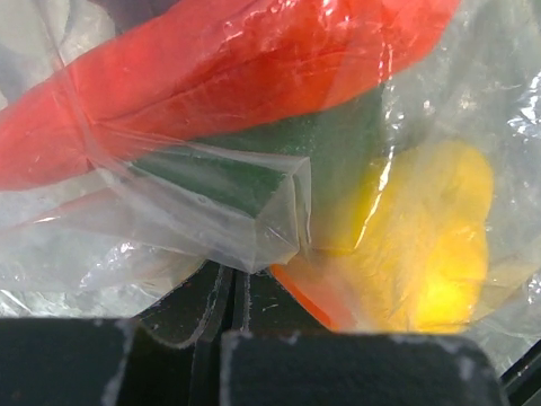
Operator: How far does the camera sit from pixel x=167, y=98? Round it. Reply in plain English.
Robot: Estimated at 14 cm.
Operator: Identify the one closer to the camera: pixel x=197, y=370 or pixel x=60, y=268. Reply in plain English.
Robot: Closer: pixel x=197, y=370
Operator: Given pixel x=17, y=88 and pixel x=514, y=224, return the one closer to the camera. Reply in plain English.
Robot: Pixel x=17, y=88, it seems.
